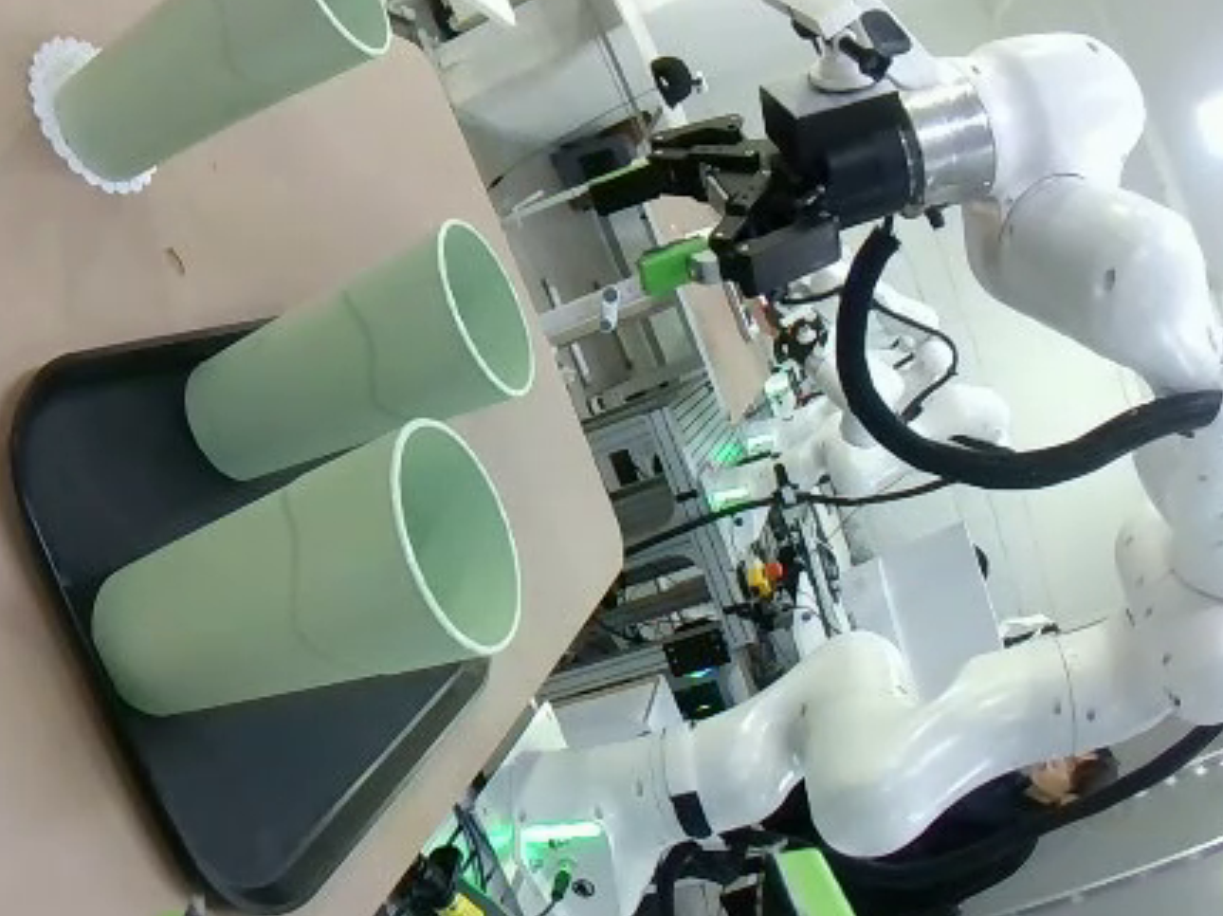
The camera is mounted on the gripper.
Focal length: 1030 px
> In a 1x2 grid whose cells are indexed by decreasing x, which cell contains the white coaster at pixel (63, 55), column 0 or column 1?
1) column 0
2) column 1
2
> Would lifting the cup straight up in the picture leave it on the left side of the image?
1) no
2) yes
2
